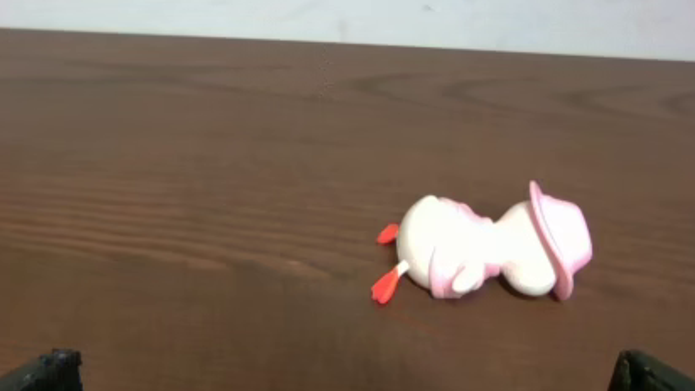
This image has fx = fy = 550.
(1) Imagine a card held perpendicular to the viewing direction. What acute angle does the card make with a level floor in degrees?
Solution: 52°
